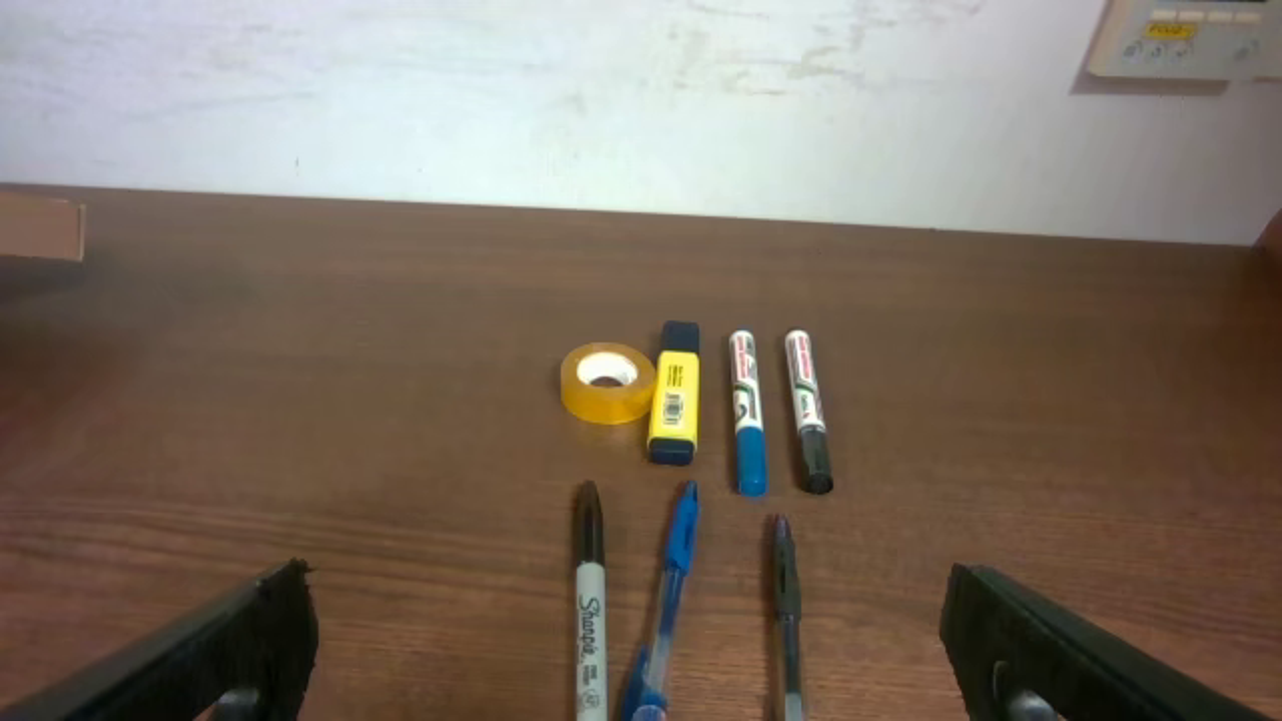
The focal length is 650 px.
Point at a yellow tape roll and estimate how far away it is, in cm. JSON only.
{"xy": [603, 403], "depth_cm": 36.6}
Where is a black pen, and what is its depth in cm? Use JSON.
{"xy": [790, 619], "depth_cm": 26.7}
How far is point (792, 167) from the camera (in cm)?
58.9
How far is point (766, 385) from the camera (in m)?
0.405
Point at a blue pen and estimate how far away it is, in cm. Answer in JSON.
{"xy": [750, 437], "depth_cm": 34.5}
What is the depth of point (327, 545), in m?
0.297
